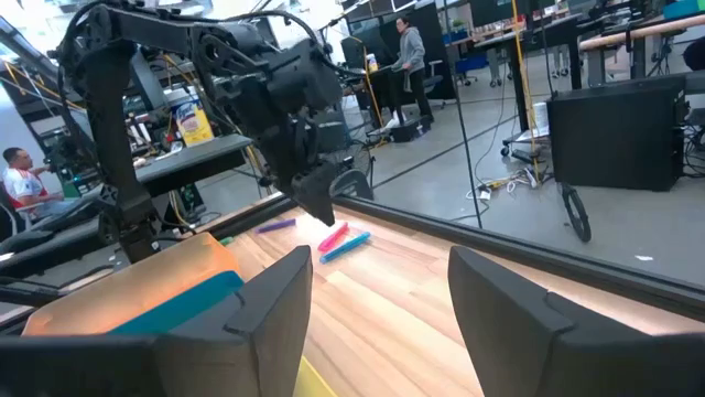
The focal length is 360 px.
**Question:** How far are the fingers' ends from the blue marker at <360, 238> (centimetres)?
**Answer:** 44

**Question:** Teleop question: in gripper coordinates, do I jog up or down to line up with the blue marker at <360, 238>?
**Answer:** down

